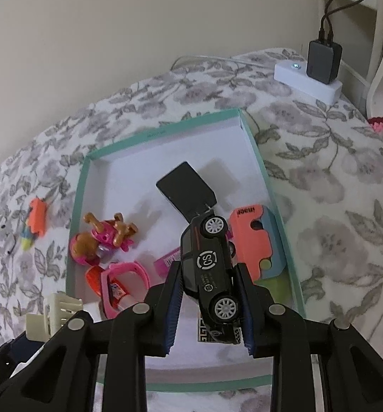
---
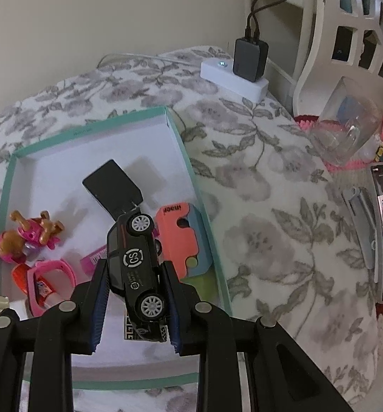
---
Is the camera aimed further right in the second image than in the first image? Yes
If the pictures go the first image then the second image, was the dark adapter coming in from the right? Yes
